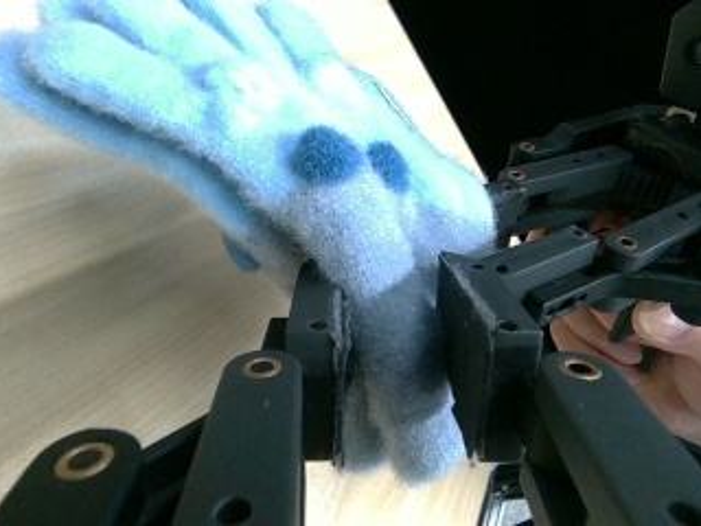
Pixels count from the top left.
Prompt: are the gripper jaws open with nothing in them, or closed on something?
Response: Closed on something

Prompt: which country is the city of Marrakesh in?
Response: Marrakesh is in Morocco.

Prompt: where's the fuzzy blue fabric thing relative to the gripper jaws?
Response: Between the jaws

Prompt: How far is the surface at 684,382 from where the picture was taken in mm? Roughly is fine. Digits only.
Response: 173

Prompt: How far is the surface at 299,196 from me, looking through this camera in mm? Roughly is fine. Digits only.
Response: 81

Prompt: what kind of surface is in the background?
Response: It's a light surface with a wood-grain look.

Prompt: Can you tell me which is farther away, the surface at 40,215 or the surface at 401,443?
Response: surface at 40,215

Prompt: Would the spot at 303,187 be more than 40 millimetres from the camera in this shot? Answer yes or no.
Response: yes

